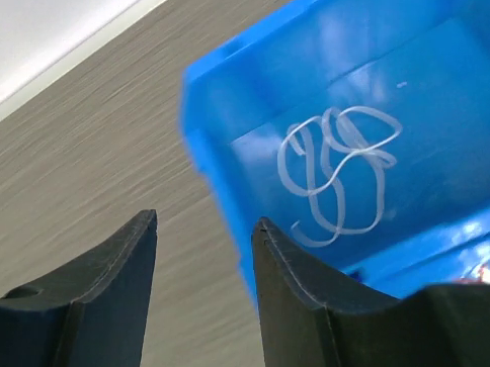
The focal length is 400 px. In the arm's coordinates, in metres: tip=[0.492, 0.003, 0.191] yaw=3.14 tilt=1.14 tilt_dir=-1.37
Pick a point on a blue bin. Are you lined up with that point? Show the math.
Blue bin: pixel (416, 34)
Going straight down, the gripper lands at: (295, 246)
Error right in the picture ~ 0.099 m
Error up in the picture ~ 0.154 m
Picture right, in the arm's axes = (cos(yaw), sin(yaw)) = (cos(3.14), sin(3.14)) = (-1.000, 0.002)
Picture up, in the arm's axes = (-sin(yaw), cos(yaw)) = (-0.002, -1.000)
Move = error right * picture right + error up * picture up = 0.099 * (-1.000, 0.002) + 0.154 * (-0.002, -1.000) = (-0.099, -0.154) m
Target = tip + move = (0.492, 0.003) + (-0.099, -0.154) = (0.393, -0.151) m
Distance to move = sqrt((-0.099)**2 + (-0.154)**2) = 0.183 m
Lined up (within 0.02 m)? 0.183 >= 0.02, so no
